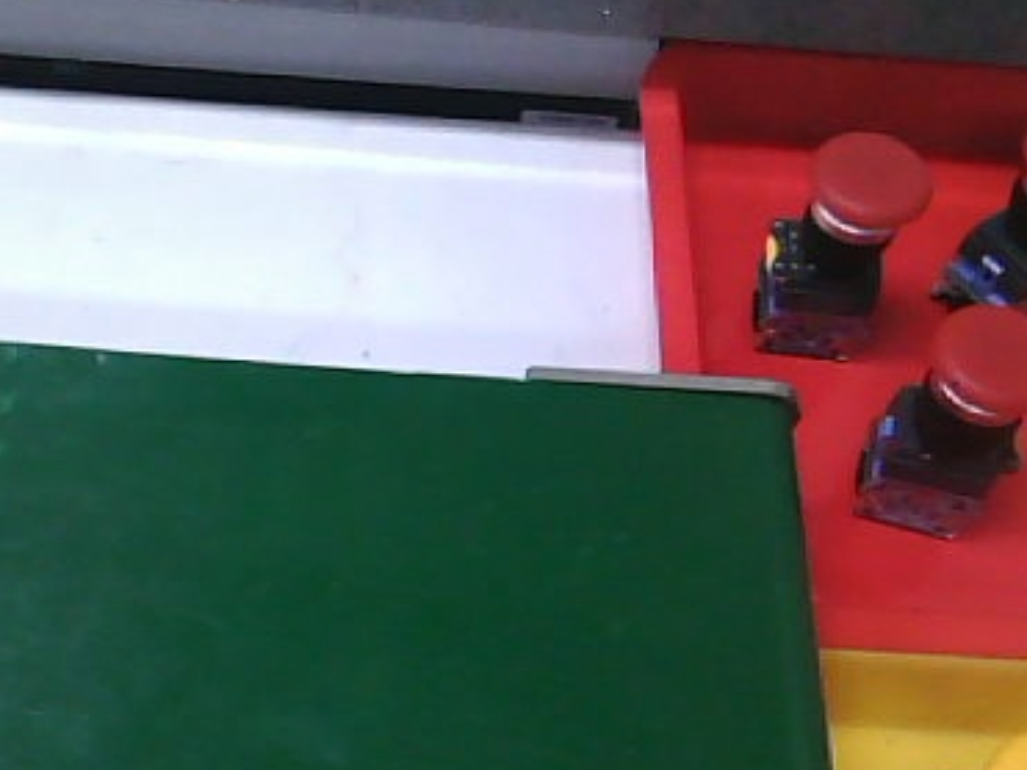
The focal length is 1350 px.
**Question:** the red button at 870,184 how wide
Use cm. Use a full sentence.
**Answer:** Edge to edge, the red button at 870,184 spans 3.5 cm.

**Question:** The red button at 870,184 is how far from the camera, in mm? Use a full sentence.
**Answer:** From where the picture was taken, the red button at 870,184 is about 420 mm away.

